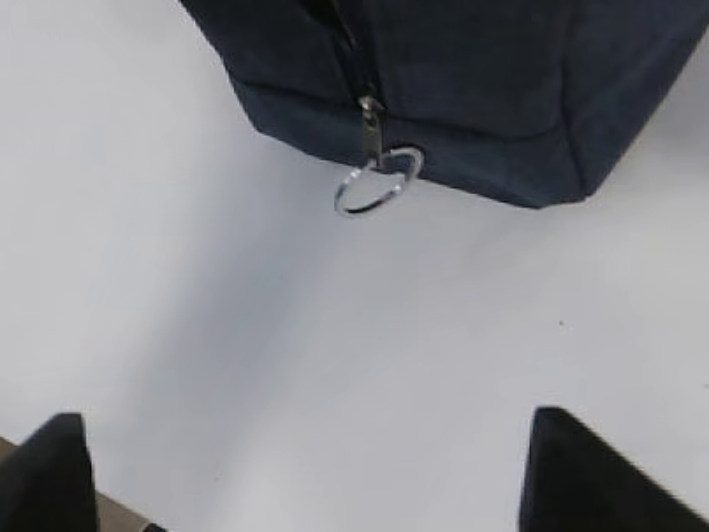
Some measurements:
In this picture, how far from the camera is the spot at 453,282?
Around 0.314 meters
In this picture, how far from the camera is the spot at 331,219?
Around 0.331 meters
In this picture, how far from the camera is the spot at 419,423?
Around 0.306 meters
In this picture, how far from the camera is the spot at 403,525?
Around 0.301 meters
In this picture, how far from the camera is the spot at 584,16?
Around 0.184 meters
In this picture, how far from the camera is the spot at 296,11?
Around 0.195 meters
